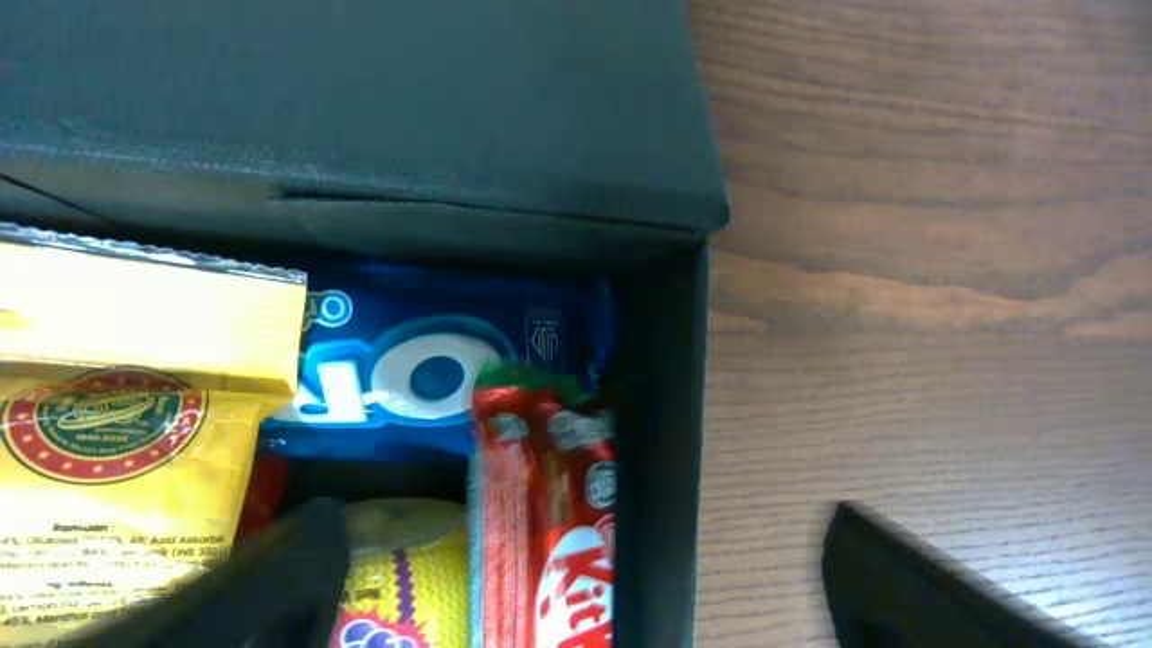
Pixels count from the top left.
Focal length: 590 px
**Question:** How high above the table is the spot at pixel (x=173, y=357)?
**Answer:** approximately 46 millimetres

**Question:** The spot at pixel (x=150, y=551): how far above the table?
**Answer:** approximately 60 millimetres

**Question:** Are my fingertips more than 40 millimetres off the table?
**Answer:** yes

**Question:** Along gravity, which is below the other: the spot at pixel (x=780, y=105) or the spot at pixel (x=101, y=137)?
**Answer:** the spot at pixel (x=780, y=105)

